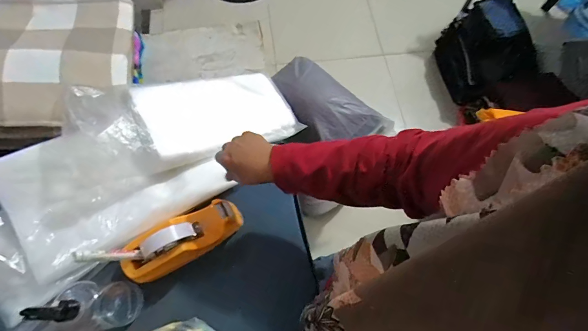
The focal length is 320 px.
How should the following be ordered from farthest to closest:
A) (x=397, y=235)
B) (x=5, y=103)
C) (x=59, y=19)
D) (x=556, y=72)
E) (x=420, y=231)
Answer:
(x=556, y=72) → (x=59, y=19) → (x=5, y=103) → (x=397, y=235) → (x=420, y=231)

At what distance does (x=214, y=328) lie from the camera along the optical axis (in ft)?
1.766

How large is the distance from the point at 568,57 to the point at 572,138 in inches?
59.06

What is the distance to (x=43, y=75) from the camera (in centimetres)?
57.3

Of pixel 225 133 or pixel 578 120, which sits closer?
pixel 578 120

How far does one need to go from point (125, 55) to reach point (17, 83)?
0.186 meters

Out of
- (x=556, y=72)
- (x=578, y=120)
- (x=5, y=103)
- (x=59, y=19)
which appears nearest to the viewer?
(x=578, y=120)

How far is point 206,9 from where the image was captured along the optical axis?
77.73 inches

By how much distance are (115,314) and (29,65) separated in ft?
1.544

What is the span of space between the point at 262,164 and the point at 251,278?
0.804 feet

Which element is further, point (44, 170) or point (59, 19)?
point (59, 19)

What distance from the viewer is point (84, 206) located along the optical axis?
567 millimetres

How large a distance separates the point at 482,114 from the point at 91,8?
4.044 ft

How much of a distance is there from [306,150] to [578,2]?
240.9cm

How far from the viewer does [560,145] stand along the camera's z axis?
188 mm

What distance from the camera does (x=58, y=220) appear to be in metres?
0.556

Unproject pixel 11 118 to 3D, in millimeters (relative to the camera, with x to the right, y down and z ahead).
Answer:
(-477, -78, 532)

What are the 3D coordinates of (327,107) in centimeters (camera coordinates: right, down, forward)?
(9.5, -16.5, 90.1)

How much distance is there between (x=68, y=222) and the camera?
558 mm

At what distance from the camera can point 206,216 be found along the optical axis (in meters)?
0.564

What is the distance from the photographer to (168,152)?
57.2cm

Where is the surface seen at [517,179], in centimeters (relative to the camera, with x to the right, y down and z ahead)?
(14.6, 0.9, 20.6)

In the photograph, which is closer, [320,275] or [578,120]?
[578,120]
